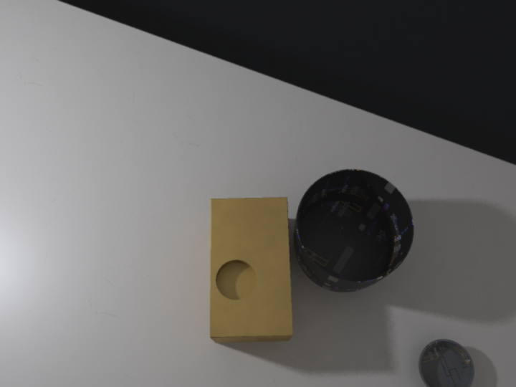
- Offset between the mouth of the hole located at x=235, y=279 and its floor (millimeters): 15 mm
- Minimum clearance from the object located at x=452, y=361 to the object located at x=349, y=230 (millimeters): 82 mm
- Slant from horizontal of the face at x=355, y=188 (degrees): 88°
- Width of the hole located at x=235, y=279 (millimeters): 39 mm
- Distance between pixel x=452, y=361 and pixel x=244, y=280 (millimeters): 239 mm
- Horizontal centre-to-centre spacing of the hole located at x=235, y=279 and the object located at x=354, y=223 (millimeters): 128 mm
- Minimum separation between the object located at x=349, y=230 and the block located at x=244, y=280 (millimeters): 6 mm
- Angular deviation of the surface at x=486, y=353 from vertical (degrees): 90°
